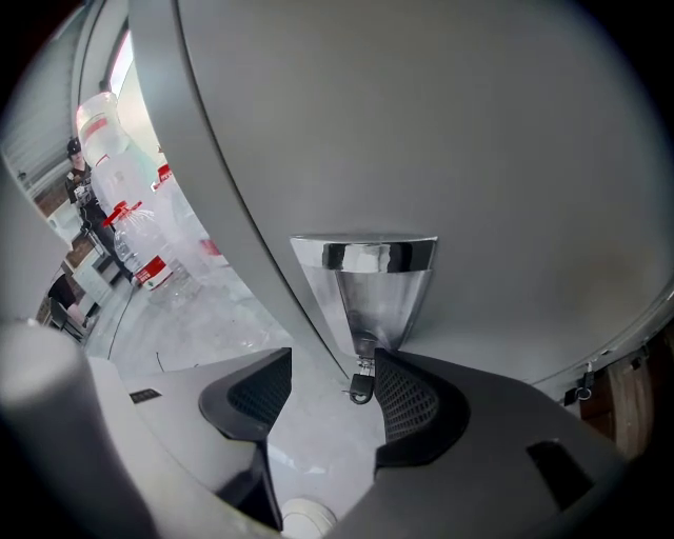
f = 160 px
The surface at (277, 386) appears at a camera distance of 7.3 centimeters.
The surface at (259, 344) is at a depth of 37.8 centimeters.
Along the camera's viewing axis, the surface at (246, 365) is 6.4 centimeters out.
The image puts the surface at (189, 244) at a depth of 44.8 centimeters.
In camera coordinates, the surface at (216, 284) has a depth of 57.2 centimeters.
